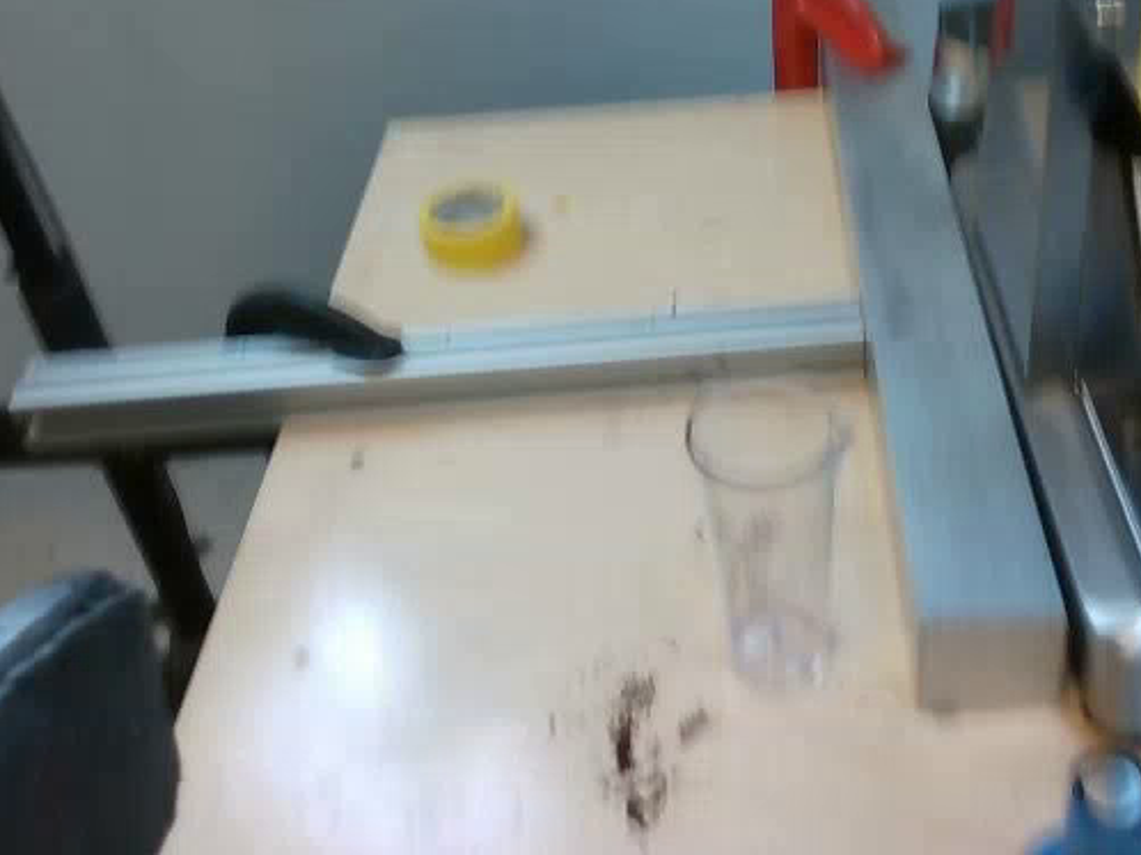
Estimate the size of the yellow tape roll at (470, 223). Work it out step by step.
Physical size ≈ 5.5 cm
Opposite edges: (422, 226), (523, 226)
Size in the image = 523 - 422 = 101 px
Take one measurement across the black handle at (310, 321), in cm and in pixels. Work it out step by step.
Physical size ≈ 8.4 cm
Opposite edges: (233, 308), (395, 337)
Size in the image = √((395 - 233)² + (337 - 308)²) = 165 px
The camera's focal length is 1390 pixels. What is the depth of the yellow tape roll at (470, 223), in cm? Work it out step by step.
Depth = focal length · physical size / size in the image = 1390 · 5.5 / 101 = 75.7 cm
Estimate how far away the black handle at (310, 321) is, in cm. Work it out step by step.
Depth = focal length · physical size / size in the image = 1390 · 8.4 / 165 = 70.8 cm
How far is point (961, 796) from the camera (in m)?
0.487
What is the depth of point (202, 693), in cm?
55.2
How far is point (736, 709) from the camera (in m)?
0.523
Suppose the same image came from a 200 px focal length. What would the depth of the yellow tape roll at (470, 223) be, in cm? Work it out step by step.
Depth = focal length · physical size / size in the image = 200 · 5.5 / 101 = 10.9 cm
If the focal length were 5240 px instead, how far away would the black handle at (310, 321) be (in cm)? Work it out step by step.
Depth = focal length · physical size / size in the image = 5240 · 8.4 / 165 = 266.8 cm
